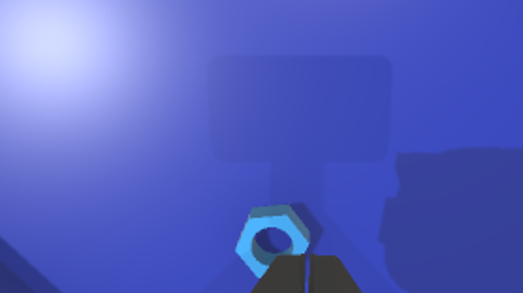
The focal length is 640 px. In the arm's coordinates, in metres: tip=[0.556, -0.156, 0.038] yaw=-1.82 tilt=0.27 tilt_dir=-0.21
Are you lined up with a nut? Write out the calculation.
Nut: at (271, 218)
Where the gripper would land: (311, 171)
Gap right in the picture: about -0.012 m
Gap up in the picture: about -0.011 m
Picture right, in the arm's axes = (cos(yaw), sin(yaw)) = (cos(-1.82), sin(-1.82)) = (-0.247, -0.969)
Picture up, in the arm's axes = (-sin(yaw), cos(yaw)) = (0.969, -0.247)
Move = gap right * picture right + gap up * picture up = -0.012 * (-0.247, -0.969) + (-0.011) * (0.969, -0.247) = (-0.008, 0.014) m
Goal = tip + move = (0.556, -0.156) + (-0.008, 0.014) = (0.548, -0.142) m
Length of the move = sqrt((-0.008)^2 + 0.014^2) = 0.016 m
Lined up (within 0.02 m)? 0.016 < 0.02, so yes
